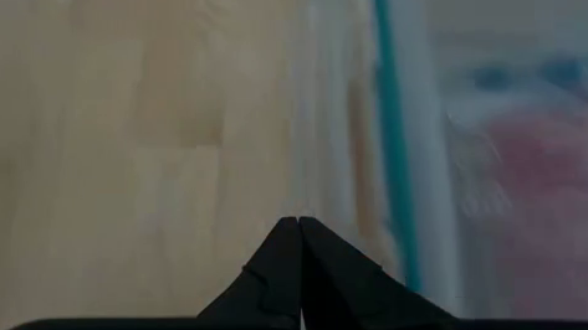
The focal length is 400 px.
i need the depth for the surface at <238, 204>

about 17.4 cm

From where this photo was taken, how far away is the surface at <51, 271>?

about 15.8 cm

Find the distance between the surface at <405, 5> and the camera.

about 21.3 cm

